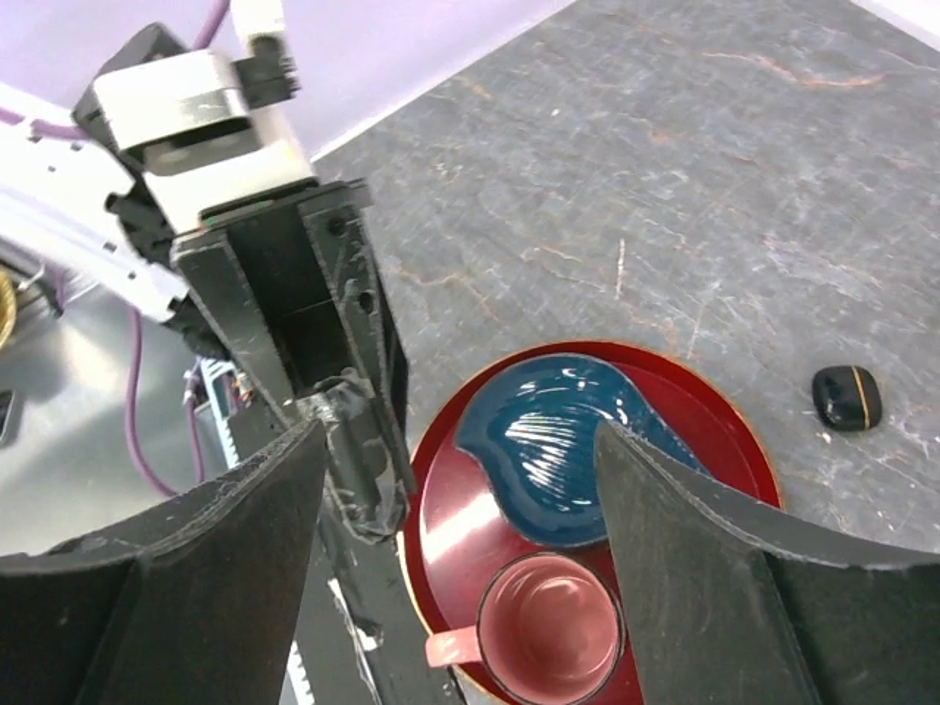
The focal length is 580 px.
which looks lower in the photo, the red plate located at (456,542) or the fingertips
the red plate located at (456,542)
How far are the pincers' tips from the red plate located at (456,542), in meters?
around 0.369 m
